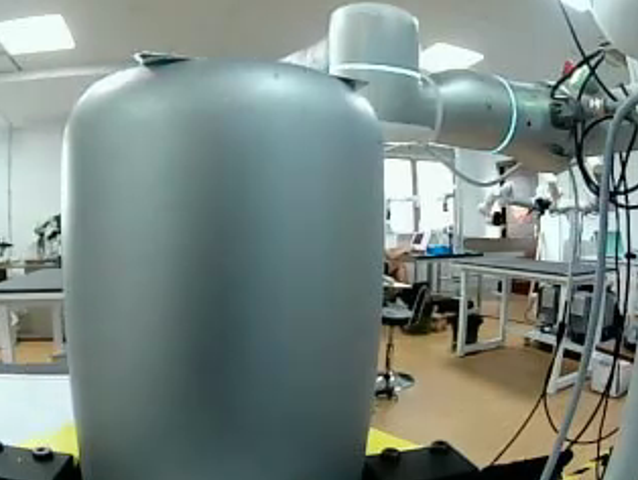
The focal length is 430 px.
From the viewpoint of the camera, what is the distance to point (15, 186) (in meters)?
4.29

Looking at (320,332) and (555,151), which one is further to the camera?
(555,151)

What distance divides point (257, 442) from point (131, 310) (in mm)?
28

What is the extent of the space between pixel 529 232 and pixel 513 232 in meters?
0.27

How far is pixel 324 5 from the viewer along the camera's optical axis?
2856 millimetres

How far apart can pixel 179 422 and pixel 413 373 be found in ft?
10.11

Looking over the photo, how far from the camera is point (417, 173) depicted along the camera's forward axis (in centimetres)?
533.7

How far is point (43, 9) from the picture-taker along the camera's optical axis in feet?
7.31

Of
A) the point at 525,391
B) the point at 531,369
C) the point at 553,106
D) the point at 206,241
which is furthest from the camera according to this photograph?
the point at 531,369

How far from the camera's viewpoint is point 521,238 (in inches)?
223.77

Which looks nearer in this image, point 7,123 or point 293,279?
point 293,279

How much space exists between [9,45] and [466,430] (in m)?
4.15

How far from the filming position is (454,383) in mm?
2690

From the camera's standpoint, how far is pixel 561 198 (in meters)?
3.15

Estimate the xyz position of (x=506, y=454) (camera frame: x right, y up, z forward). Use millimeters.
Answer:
(939, -961, 1705)

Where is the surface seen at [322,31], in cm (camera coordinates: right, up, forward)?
(9.8, 173.0, 330.3)

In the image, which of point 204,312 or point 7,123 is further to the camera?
point 7,123

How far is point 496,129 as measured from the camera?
22.98 inches

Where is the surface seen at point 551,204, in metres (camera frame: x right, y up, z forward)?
(1.763, 0.278, 2.876)

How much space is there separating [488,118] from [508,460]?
170.2 cm

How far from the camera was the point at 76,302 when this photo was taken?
63 mm

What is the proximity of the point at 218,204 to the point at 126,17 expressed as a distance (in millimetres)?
3367

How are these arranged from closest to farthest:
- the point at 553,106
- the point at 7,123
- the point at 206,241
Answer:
the point at 206,241 → the point at 553,106 → the point at 7,123
